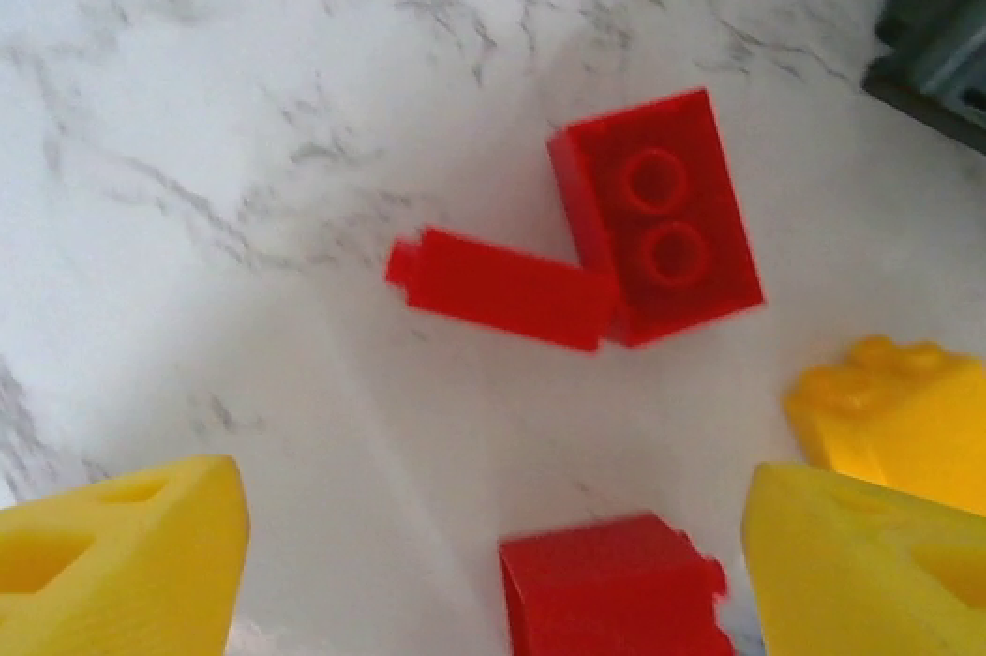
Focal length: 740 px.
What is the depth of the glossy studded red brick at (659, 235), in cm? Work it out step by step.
Physical size ≈ 4.6 cm
Edge pixels: (625, 111), (685, 326)
Size in the image = √((685 - 625)² + (326 - 111)²) = 223 px
Depth = focal length · physical size / size in the image = 740 · 4.6 / 223 = 15.3 cm
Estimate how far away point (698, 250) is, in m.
0.153
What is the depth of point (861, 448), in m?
0.154
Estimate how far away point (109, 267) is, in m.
0.157
